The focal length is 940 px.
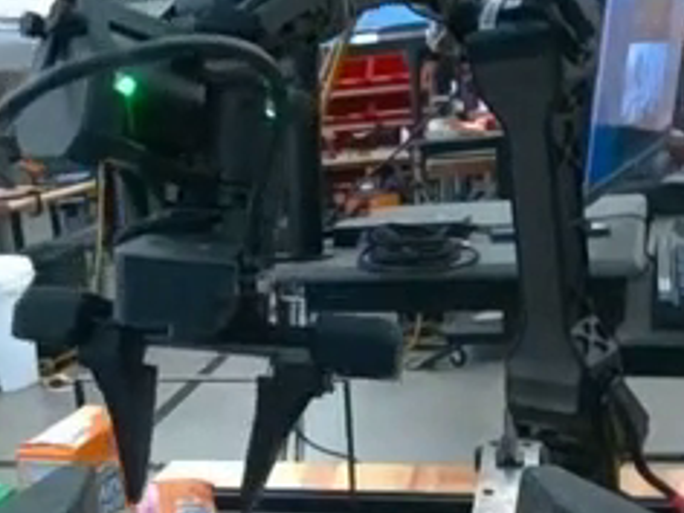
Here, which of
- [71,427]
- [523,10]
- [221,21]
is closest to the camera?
[221,21]

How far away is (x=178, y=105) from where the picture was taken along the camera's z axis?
0.424m

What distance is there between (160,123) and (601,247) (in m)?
0.899

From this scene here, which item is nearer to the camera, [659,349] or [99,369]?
[99,369]

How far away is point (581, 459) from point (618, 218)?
2.327ft

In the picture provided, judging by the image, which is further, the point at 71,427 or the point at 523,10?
the point at 523,10

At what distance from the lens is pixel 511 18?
641mm

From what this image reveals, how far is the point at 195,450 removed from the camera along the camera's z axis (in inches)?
130.58

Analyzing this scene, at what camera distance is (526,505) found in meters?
0.105

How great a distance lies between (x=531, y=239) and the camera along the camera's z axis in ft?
2.243

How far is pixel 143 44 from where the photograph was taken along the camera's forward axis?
1.311ft

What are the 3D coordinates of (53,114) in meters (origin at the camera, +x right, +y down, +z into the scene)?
(-0.126, -0.062, 0.403)

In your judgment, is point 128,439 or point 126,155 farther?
point 128,439

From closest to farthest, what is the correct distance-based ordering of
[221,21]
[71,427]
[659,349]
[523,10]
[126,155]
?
[126,155] → [221,21] → [71,427] → [523,10] → [659,349]

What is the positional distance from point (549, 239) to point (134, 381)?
33.7 cm

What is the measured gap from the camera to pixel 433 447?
10.346 feet

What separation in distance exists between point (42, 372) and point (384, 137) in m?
2.405

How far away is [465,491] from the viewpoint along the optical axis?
82.7 centimetres

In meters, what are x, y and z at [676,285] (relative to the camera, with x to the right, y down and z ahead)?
(0.398, 0.038, 1.189)

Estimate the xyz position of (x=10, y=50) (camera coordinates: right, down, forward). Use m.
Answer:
(-1.973, -1.219, 5.488)

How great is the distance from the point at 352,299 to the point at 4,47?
4890 millimetres

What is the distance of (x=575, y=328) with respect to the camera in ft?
2.268

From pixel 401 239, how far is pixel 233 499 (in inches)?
20.27
